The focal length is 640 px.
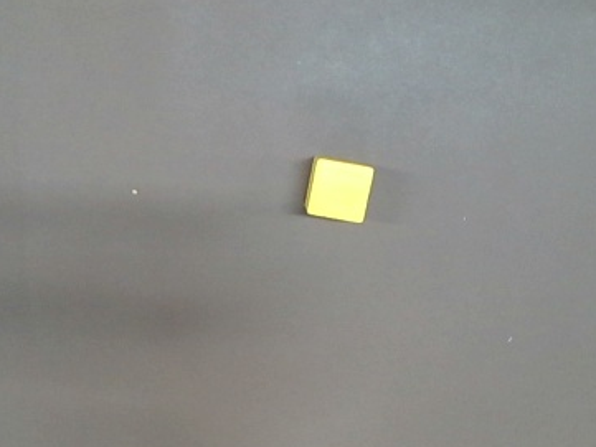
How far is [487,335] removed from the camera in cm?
63.4

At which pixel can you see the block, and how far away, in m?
[340,190], 0.556 m

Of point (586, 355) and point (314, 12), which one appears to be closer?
point (314, 12)

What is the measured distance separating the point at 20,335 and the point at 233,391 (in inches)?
8.86

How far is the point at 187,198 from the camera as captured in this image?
0.605 metres

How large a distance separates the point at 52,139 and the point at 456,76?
0.377 metres

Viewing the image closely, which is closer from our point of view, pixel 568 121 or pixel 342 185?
pixel 342 185

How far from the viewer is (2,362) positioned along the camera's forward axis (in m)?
0.628

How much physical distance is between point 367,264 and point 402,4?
0.237m

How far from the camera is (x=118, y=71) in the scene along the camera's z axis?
1.918 feet

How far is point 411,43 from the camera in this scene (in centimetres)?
58.8

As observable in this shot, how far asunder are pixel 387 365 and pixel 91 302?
0.986ft

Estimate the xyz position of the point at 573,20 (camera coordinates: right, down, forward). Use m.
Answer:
(0.239, -0.176, 0.588)

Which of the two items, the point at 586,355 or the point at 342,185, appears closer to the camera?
the point at 342,185

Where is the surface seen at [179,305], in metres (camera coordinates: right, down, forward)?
(-0.118, 0.082, 0.622)

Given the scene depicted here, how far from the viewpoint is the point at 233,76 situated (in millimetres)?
588

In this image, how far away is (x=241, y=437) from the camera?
647 mm

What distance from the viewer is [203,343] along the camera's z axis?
0.629 metres
